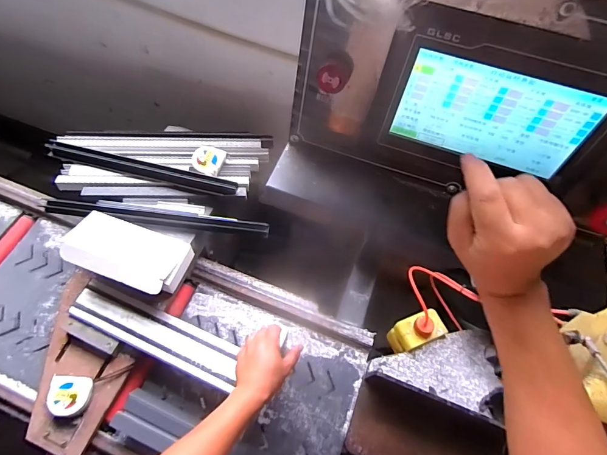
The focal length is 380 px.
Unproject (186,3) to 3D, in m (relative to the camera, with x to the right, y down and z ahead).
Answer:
(-0.288, -0.550, 0.915)

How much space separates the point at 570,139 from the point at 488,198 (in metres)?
0.107

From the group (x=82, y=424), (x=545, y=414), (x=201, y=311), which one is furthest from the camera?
(x=201, y=311)

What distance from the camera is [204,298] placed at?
84.5cm

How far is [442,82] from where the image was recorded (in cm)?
33.2

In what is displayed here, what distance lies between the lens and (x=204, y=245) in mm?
864

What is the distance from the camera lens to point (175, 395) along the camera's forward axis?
76.0 cm

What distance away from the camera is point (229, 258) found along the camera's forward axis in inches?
43.93

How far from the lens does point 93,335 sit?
28.21 inches

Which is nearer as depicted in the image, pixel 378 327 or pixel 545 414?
pixel 545 414

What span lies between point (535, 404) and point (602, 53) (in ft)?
0.935

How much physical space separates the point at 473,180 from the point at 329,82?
0.506ft

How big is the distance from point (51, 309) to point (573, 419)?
89.9 cm

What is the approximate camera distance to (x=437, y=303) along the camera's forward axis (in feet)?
2.780

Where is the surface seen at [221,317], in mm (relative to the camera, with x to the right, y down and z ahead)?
(-177, 195, 819)

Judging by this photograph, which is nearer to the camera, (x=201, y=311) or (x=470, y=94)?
(x=470, y=94)

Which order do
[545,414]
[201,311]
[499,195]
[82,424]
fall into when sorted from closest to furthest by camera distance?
[499,195]
[545,414]
[82,424]
[201,311]

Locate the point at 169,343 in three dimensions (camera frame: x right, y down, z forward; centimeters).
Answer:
(-25.1, 21.7, 70.6)

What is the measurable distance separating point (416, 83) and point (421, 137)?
2.21 inches

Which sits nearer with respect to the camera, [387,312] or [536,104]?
[536,104]

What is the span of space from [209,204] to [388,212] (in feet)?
1.299

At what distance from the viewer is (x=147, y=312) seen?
0.741m

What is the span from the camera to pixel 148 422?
2.378 feet
